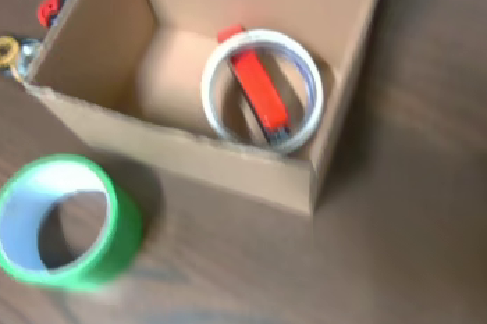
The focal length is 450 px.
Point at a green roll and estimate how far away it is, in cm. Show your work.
Pixel: (60, 175)
Endpoints: (11, 178), (111, 277)
Size in pixels = √((111 - 11)² + (277 - 178)²) = 141 px
True size ≈ 9.6 cm
Distance = focal length × true size / size in pixels = 450 × 9.6 / 141 = 30.6 cm
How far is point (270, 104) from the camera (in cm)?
33.3
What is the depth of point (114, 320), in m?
0.326
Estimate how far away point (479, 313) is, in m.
0.316
